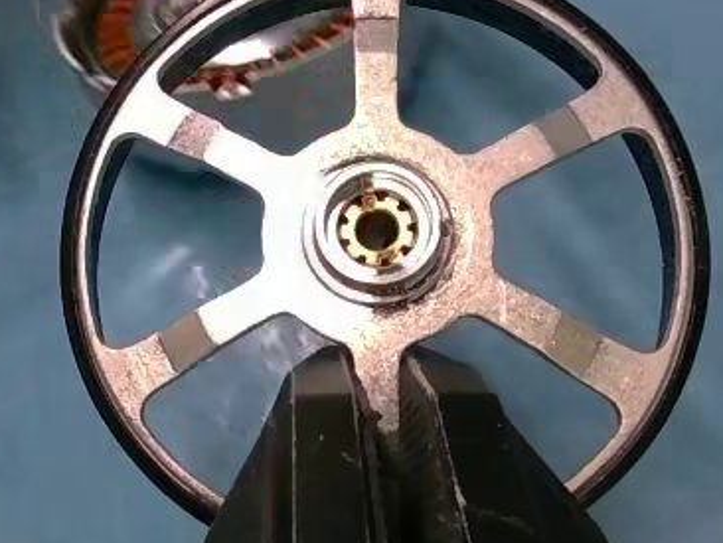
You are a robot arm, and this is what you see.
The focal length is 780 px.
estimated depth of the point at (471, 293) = 10 centimetres.
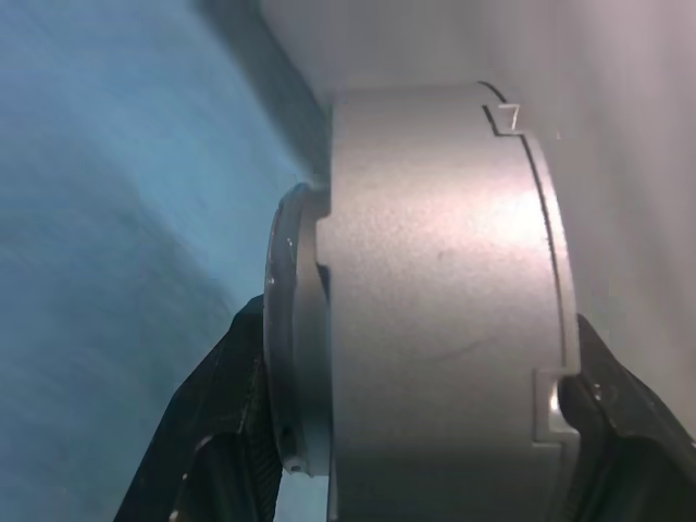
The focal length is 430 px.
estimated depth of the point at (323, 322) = 7 centimetres.
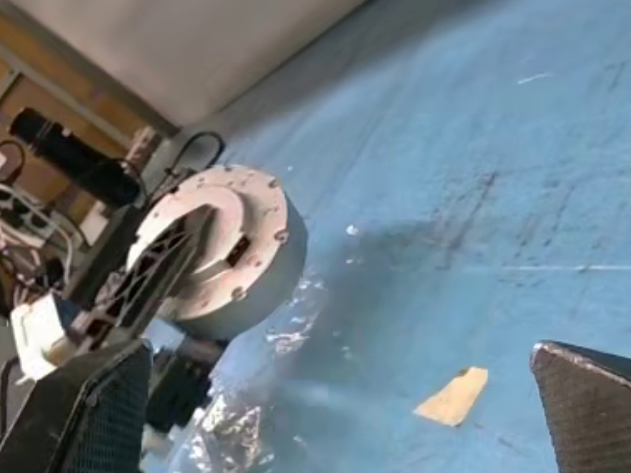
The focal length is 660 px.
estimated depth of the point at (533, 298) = 25 centimetres.
